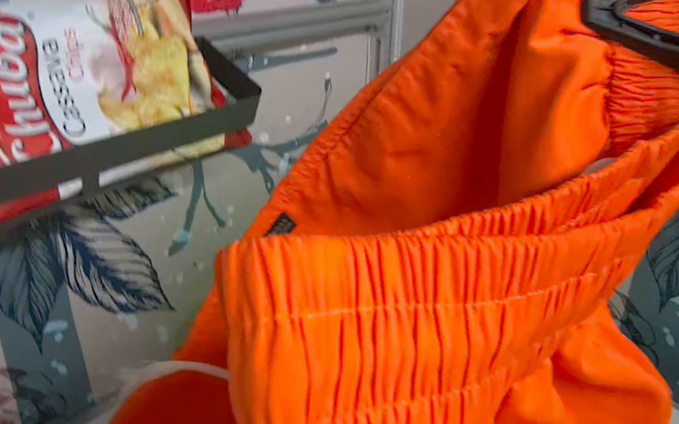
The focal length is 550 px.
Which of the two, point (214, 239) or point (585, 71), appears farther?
point (214, 239)

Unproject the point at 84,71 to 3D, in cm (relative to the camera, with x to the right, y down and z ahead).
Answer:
(-23.1, -11.9, 46.1)

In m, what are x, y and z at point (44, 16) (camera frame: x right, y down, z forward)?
(-0.254, -0.157, 0.434)

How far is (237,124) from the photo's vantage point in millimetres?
554

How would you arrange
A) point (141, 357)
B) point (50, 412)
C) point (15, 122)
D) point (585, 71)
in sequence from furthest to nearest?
point (141, 357), point (50, 412), point (15, 122), point (585, 71)

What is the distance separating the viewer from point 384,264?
0.116m

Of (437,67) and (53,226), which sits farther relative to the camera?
(53,226)

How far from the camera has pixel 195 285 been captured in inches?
31.51

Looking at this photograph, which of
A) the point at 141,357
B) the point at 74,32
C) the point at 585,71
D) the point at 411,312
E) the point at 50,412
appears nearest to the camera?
the point at 411,312

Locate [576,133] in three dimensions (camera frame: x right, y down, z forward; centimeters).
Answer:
(10.4, -3.4, 25.9)

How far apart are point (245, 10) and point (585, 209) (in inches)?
24.69

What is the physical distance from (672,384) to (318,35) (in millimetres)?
669

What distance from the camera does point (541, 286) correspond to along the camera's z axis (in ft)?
0.534

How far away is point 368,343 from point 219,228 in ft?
2.366

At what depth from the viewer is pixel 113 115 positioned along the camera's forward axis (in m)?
0.466

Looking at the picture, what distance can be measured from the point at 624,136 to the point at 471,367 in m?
0.177

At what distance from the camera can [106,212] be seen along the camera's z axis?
65.3cm

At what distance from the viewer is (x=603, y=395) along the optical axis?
9.22 inches

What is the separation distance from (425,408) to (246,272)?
57 millimetres

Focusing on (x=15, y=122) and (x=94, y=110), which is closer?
(x=15, y=122)

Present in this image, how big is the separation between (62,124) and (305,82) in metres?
0.464

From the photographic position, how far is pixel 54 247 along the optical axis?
2.008ft

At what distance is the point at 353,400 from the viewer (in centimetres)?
11.0
